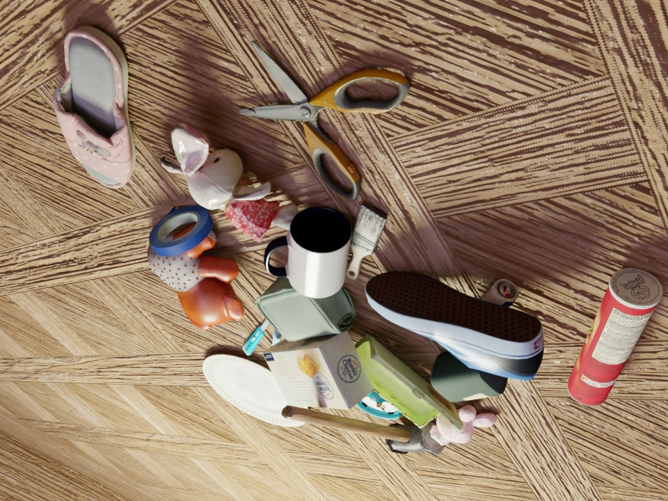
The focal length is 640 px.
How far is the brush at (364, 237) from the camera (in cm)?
84.2
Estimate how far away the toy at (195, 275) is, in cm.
101.6
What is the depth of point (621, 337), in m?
0.73
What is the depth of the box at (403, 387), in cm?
99.8
